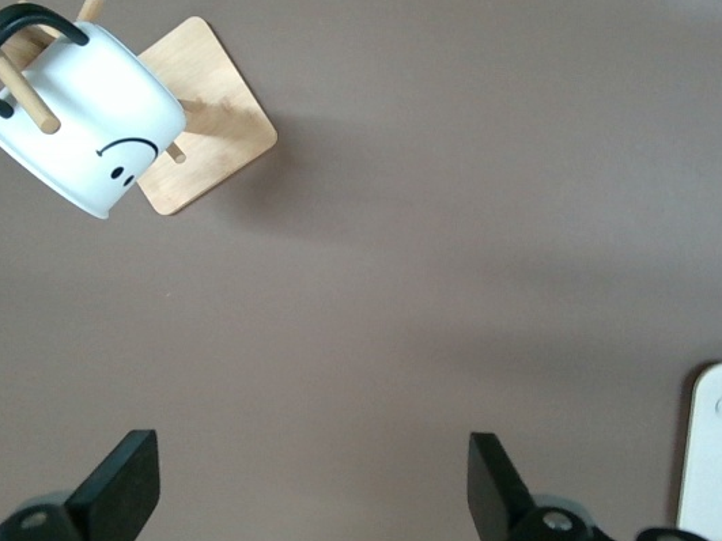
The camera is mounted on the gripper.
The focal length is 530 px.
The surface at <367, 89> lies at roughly 56 centimeters from the camera.
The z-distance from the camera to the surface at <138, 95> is 30 centimeters.
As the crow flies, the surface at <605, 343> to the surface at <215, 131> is 48 centimeters.
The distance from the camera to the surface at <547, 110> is 55 centimeters.
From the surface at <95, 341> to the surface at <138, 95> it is 40 centimeters.
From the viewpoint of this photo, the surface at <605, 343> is 58 centimeters away.
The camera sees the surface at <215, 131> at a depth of 57 centimeters.
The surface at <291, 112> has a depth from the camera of 57 centimeters.
